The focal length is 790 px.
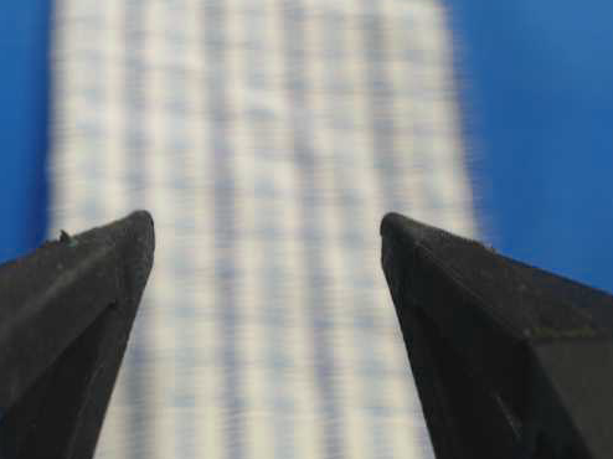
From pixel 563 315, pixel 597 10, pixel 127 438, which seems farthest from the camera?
pixel 597 10

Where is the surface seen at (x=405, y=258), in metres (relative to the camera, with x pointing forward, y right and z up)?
(0.138, 0.017, -0.005)

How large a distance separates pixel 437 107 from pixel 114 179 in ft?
0.358

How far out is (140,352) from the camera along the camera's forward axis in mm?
223

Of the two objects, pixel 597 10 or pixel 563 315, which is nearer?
pixel 563 315

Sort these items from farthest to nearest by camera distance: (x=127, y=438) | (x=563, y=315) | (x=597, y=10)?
1. (x=597, y=10)
2. (x=127, y=438)
3. (x=563, y=315)

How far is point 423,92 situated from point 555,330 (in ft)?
0.624

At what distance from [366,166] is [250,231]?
44 mm

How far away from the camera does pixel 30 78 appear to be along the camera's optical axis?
0.246 m

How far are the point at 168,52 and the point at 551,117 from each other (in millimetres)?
132

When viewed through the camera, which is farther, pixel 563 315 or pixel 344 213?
pixel 344 213

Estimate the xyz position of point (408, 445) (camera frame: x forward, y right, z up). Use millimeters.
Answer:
(227, 29, -61)

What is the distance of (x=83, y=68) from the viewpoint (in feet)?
0.818

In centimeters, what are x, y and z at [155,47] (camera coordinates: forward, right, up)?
(25.6, -4.9, 6.0)

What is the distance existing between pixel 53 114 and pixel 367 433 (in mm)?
135

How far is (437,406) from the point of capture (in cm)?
13.1

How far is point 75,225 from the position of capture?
9.13 inches

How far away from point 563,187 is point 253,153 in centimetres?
10.3

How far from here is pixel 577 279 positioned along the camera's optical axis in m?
0.255

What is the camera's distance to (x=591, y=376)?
7.8 cm

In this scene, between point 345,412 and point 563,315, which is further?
point 345,412

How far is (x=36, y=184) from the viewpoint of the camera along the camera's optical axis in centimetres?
23.5

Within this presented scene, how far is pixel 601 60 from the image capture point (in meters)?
0.285
